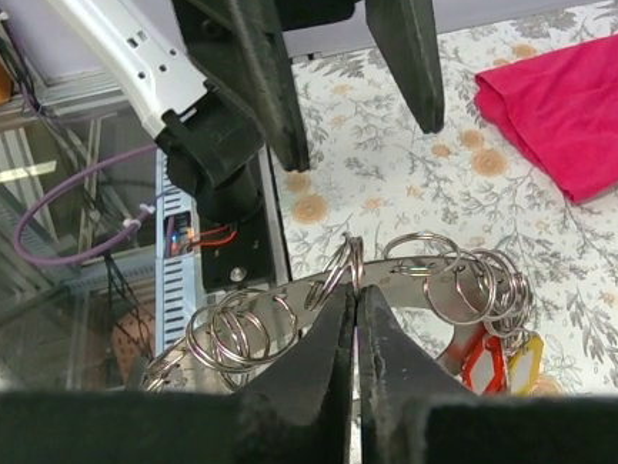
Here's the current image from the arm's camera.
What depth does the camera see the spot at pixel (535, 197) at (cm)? 55.6
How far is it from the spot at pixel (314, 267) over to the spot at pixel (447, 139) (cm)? 21.9
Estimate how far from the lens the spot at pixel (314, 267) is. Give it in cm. 55.0
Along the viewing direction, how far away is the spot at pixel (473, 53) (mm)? 705
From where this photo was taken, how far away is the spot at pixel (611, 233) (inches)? 20.3
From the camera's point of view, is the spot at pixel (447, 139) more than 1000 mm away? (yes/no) No
